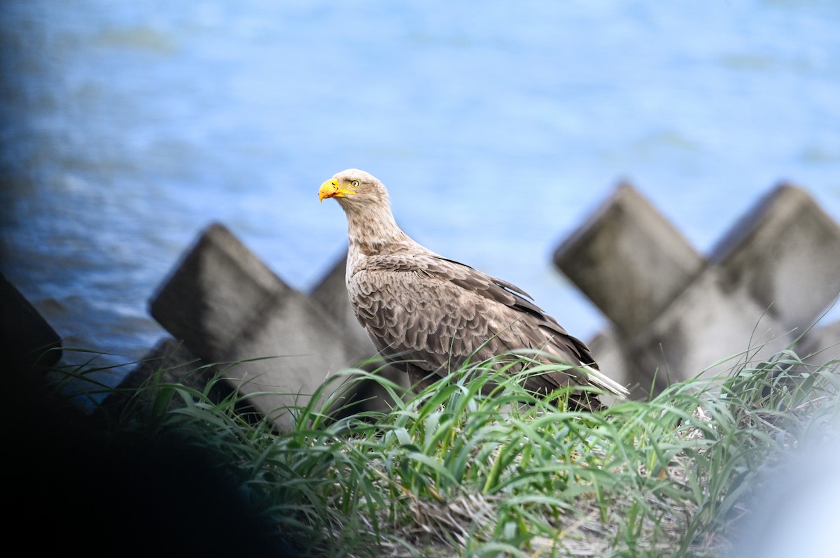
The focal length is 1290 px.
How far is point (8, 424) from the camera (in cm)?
323.8
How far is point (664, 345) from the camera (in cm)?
439.2
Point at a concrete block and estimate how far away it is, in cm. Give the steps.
Pixel: (251, 324)
Edges: (180, 263), (320, 383)
Apparent size = √((320 - 180)² + (383 - 263)²) = 184 px
Physical size ≈ 58.0 cm
Distance from the camera = focal length × physical size / apparent size = 1290 × 58.0 / 184 = 406.6 cm
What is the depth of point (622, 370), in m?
4.385
